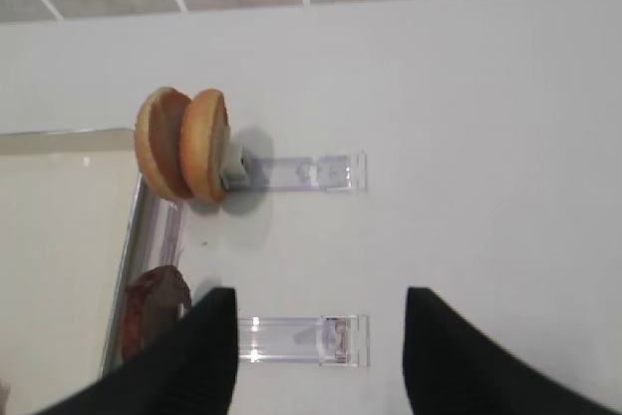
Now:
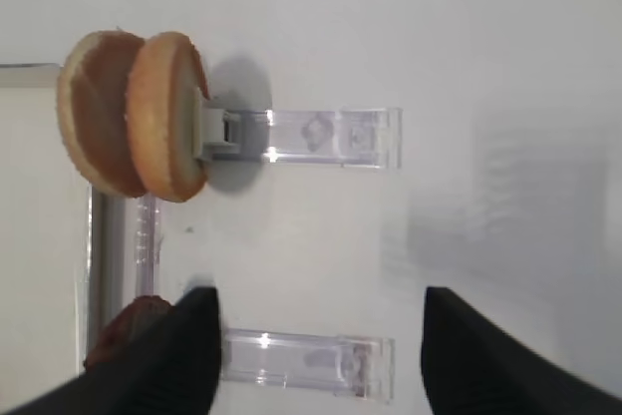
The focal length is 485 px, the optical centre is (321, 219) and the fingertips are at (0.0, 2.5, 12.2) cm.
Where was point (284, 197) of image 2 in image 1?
[281, 215]
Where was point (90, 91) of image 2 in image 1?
[160, 114]
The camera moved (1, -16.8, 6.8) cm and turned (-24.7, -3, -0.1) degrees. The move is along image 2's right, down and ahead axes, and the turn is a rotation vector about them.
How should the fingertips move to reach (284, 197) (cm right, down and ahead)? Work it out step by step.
Match in image 1: (281, 215)
Lens distortion: small
Corrected for the turn = (281, 215) rotated by (24.7, 3, 0.1) degrees = (304, -9)
Parallax in y = -9 - 197 = -206 px
Pixels from centre = -9 - 219 = -228 px
Depth = (focal length · move down - pixels from centre · move ahead) / parallax = (485 · (-16.8) - (-228) · 6.8) / (-206) = (-8148 - (-1550.4)) / (-206) = -6597.6 / (-206) = 32.0 cm
Right of the camera = (x - centre x) · depth / focal length = (284 - 321) · 32.0 / 485 = -2.4 cm
Down from the camera = (y - centre y) · depth / focal length = (197 - 219) · 32.0 / 485 = -1.5 cm
Offset = (right, down, depth) - fingertips = (-2.4, -1.5, 32.0) - (0.0, 2.5, 12.2) = (-2.4, -4.0, 19.8) cm
Would the fingertips close on that exact spot? no
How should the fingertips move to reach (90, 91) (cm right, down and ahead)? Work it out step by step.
Match in image 1: (160, 114)
Lens distortion: small
Corrected for the turn = (160, 114) rotated by (24.7, 3, 0.1) degrees = (157, -141)
Parallax in y = -141 - 91 = -232 px
Pixels from centre = -141 - 219 = -360 px
Depth = (focal length · move down - pixels from centre · move ahead) / parallax = (485 · (-16.8) - (-360) · 6.8) / (-232) = (-8148 - (-2448)) / (-232) = -5700 / (-232) = 24.6 cm
Right of the camera = (x - centre x) · depth / focal length = (90 - 321) · 24.6 / 485 = -11.7 cm
Down from the camera = (y - centre y) · depth / focal length = (91 - 219) · 24.6 / 485 = -6.5 cm
Offset = (right, down, depth) - fingertips = (-11.7, -6.5, 24.6) - (0.0, 2.5, 12.2) = (-11.7, -9.0, 12.4) cm
Would the fingertips close on that exact spot? no
